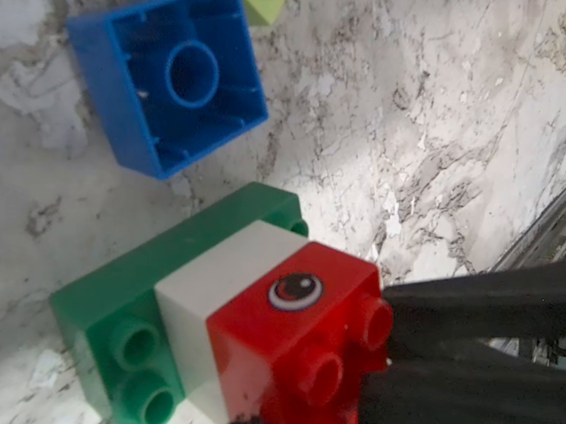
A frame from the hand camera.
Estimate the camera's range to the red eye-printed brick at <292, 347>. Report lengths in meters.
About 0.088 m from the camera.
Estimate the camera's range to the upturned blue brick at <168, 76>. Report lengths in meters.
About 0.099 m from the camera.
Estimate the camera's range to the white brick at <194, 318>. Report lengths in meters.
About 0.101 m from the camera.
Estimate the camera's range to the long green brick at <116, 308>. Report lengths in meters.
About 0.107 m from the camera.
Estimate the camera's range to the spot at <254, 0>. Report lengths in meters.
About 0.113 m from the camera.
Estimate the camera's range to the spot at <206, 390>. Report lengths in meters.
About 0.111 m from the camera.
